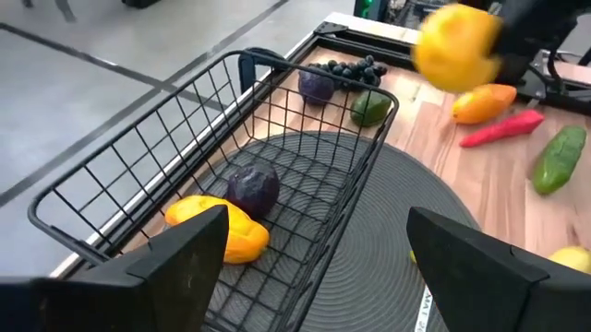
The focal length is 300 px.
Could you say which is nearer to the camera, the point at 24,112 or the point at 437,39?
the point at 437,39

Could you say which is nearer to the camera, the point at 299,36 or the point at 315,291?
the point at 315,291

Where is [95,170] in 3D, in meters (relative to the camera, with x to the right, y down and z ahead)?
(-0.987, 0.007, 1.449)

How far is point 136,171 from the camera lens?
143.4cm

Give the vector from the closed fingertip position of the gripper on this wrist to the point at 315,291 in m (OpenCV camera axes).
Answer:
(0.001, 0.057, 0.075)

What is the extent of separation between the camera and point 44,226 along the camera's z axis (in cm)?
21.2

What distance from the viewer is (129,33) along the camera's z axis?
7.769 feet

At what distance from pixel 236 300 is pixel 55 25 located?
10.327 feet

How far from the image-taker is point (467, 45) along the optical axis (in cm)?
16.2

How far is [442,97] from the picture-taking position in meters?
0.534

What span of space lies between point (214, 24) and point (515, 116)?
2.547m

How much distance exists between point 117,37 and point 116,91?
0.762 m

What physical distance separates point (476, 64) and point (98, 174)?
1654 mm

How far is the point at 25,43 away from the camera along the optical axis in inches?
87.02

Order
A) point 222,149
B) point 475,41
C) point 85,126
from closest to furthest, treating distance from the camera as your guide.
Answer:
point 475,41 → point 222,149 → point 85,126

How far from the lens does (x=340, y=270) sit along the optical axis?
32.0 cm

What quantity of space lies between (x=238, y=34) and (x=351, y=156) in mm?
2288

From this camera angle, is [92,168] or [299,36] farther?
[299,36]

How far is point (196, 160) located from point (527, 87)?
563 mm

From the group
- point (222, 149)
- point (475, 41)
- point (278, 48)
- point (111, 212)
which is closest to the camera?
point (475, 41)

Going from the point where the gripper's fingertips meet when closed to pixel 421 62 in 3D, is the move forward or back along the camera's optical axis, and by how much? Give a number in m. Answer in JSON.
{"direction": "forward", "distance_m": 0.068}

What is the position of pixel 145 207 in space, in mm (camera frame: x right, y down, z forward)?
(-182, 47, 357)

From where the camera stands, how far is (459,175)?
0.413 meters

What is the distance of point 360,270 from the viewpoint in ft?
1.051

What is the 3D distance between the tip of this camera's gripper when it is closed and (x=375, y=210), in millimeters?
276

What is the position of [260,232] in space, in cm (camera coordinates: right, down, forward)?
(-3.8, 6.7, 31.4)

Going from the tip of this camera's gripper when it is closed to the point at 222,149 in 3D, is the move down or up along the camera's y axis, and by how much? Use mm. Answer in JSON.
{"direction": "up", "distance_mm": 46}
